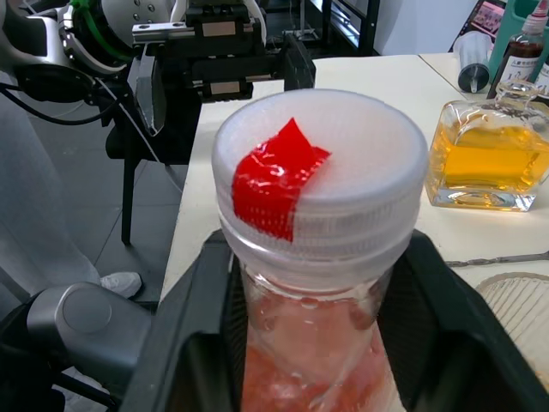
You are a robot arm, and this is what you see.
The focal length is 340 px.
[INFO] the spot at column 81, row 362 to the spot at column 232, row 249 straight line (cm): 38.1
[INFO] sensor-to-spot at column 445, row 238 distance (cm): 30.7
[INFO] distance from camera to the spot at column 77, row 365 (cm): 35.5
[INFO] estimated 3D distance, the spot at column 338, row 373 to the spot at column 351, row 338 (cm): 1.6
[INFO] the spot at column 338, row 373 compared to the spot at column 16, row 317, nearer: spot at column 338, row 373
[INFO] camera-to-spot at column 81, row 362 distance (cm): 35.2
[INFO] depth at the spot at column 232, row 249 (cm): 6.7
